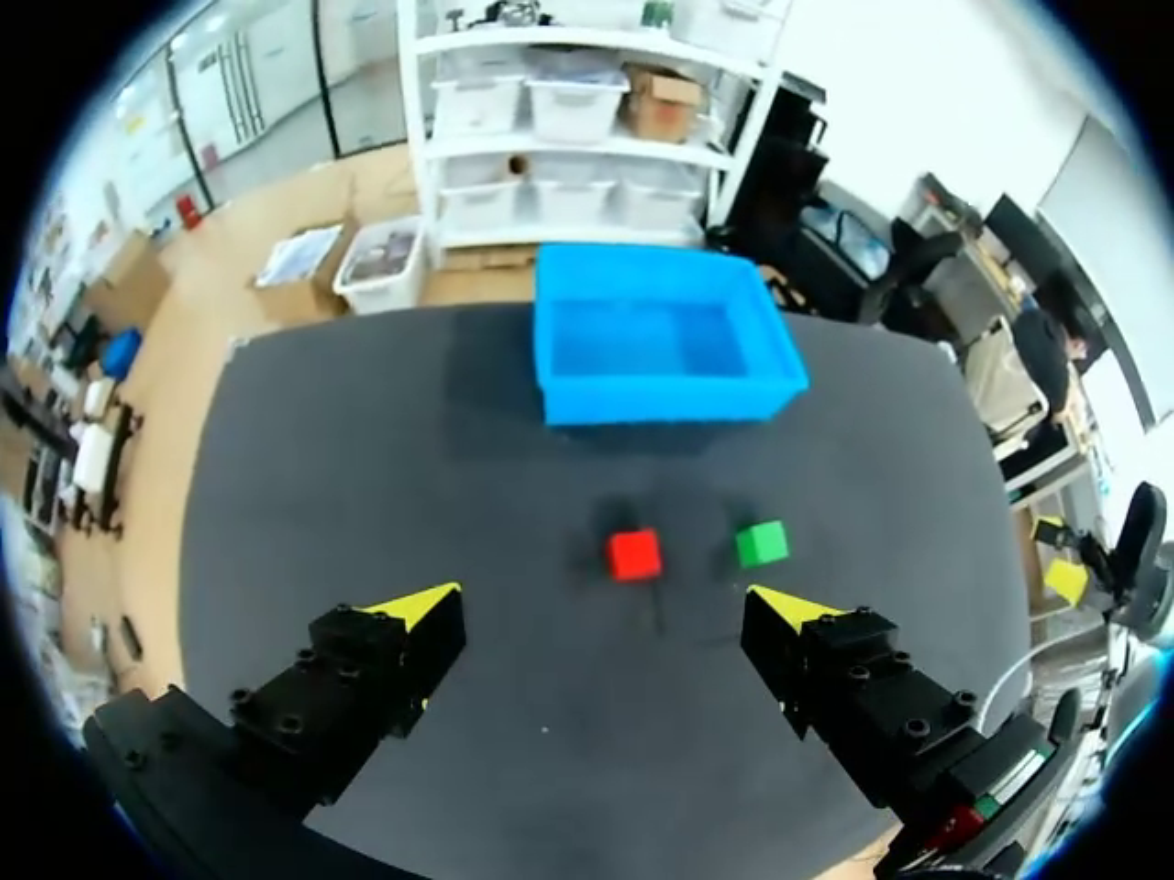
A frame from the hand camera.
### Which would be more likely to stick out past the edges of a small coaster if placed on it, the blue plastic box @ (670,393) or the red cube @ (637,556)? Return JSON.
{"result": "the blue plastic box"}

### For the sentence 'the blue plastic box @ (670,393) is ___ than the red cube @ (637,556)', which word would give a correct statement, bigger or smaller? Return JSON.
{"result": "bigger"}

